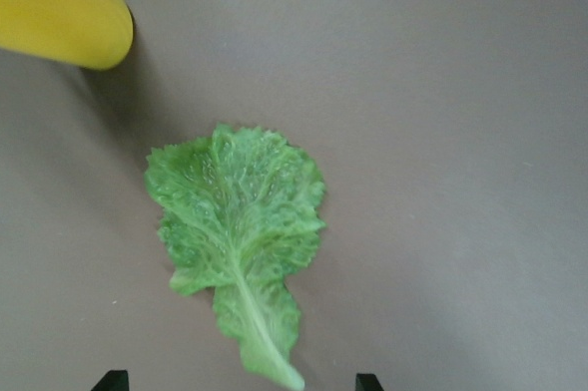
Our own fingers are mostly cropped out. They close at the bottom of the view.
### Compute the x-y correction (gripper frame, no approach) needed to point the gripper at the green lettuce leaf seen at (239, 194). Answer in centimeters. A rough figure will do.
Left 1 centimetre, up 8 centimetres.

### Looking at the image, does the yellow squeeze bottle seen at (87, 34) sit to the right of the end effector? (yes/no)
No.

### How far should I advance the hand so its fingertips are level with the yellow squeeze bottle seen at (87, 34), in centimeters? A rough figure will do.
6 centimetres.

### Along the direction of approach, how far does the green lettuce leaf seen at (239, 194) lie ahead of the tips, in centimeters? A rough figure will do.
9 centimetres.

